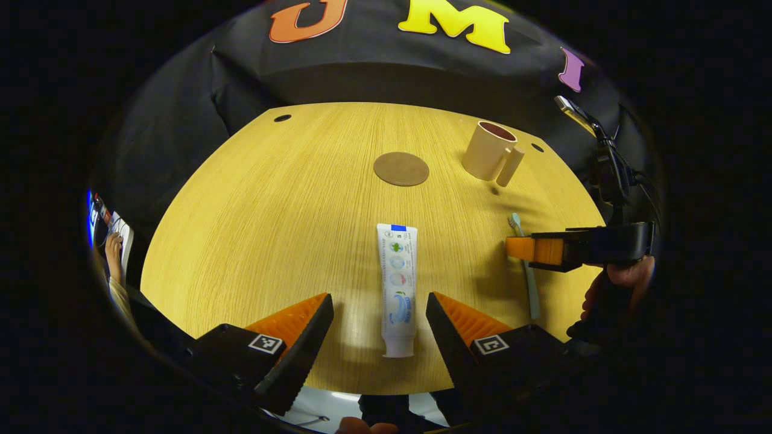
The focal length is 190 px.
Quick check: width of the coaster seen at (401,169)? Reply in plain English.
Width-wise, the coaster seen at (401,169) comes in at 9.3 centimetres.
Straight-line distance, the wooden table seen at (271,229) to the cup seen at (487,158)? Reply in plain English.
The distance of the wooden table seen at (271,229) from the cup seen at (487,158) is about 34.3 centimetres.
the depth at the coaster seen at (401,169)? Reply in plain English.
The coaster seen at (401,169) lies at roughly 30.2 centimetres from the camera.
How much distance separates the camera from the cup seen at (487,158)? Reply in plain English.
The range from the camera to the cup seen at (487,158) is 26.4 centimetres.
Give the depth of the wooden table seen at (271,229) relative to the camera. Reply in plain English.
The camera sees the wooden table seen at (271,229) at a depth of 22.4 centimetres.
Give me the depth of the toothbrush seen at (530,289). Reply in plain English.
In camera coordinates, the toothbrush seen at (530,289) has a depth of 18.9 centimetres.
